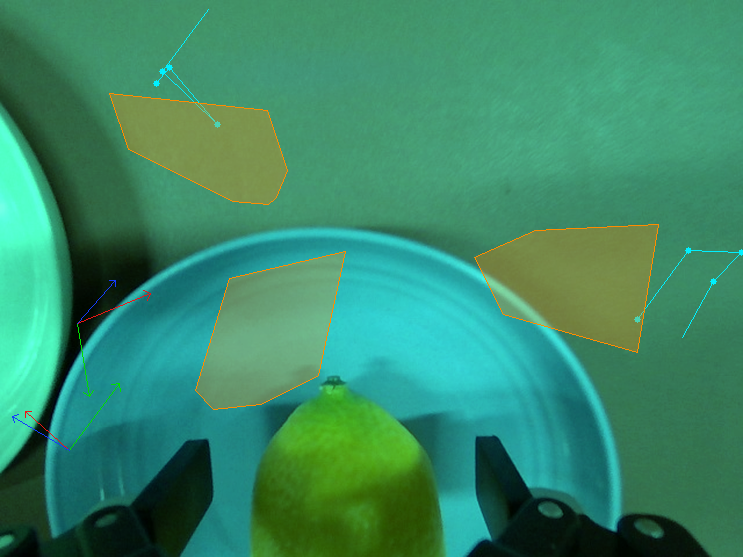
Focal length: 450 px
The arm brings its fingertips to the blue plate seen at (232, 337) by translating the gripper four centimetres to the left, four centimetres up and zero centimetres forward.
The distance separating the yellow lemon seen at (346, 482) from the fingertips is four centimetres.
